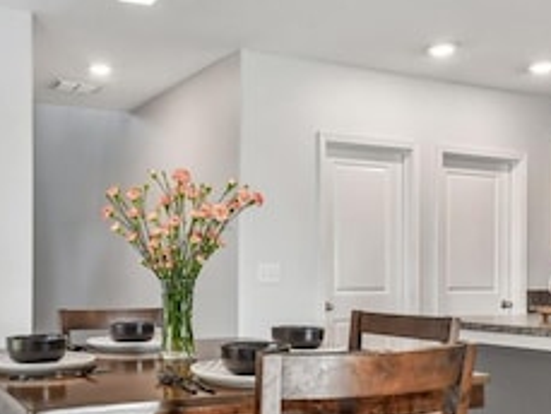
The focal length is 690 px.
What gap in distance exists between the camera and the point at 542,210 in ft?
18.4

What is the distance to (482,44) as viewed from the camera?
440cm

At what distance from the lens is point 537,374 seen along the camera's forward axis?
3398 mm

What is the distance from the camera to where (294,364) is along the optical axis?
1074mm

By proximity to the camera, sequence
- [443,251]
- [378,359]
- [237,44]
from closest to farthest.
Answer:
[378,359] → [237,44] → [443,251]

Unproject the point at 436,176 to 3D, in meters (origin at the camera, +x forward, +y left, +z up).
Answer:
(5.04, -1.07, 0.18)

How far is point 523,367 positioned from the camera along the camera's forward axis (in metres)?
3.46

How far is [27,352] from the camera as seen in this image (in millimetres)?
1577

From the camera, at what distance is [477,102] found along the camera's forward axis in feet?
17.5

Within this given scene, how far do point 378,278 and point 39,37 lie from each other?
269 cm

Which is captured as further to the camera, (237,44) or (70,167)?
(70,167)

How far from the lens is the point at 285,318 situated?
4.30 meters

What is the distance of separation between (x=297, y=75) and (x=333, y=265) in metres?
1.24

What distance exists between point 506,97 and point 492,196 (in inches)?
28.2

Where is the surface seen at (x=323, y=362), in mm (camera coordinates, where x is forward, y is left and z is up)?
(1090, -70, -246)

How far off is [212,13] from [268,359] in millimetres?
2946

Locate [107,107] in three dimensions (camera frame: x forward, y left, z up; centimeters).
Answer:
(556, 139, 80)

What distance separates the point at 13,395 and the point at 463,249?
438cm

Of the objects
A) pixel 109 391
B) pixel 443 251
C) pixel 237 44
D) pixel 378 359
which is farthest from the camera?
pixel 443 251

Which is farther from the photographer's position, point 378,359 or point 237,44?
point 237,44

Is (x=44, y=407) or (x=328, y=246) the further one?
(x=328, y=246)

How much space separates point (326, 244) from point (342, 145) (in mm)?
661

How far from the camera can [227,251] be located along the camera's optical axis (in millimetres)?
4210
